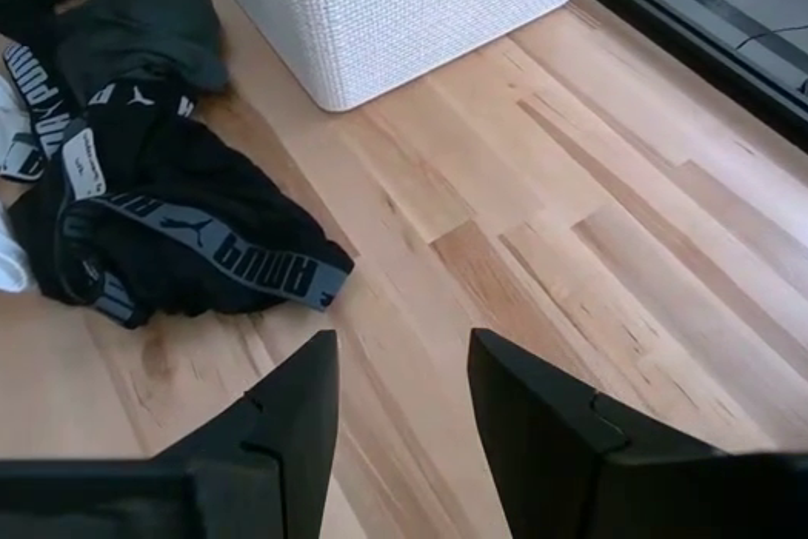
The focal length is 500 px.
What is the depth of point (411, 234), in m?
0.361
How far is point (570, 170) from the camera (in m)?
0.377
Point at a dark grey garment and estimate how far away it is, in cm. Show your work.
Location: (143, 31)
Edge pixels: (60, 48), (218, 32)
Apparent span = sqrt((218 - 60)^2 + (48 - 32)^2) = 159 px
Real span: about 13.3 cm
Distance = focal length * real span / apparent span = 500 * 13.3 / 159 = 41.8 cm
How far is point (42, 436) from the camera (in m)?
0.313
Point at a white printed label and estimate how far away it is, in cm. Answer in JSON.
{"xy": [82, 164], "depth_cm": 35.2}
